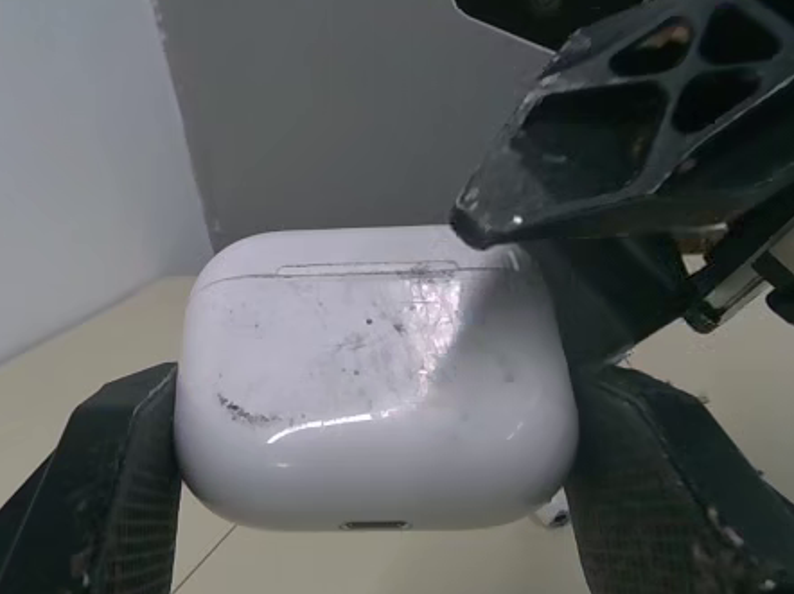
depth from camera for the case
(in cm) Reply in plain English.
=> I'd say 8.4 centimeters.
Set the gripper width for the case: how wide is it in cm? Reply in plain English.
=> Maybe 4.8 centimeters.
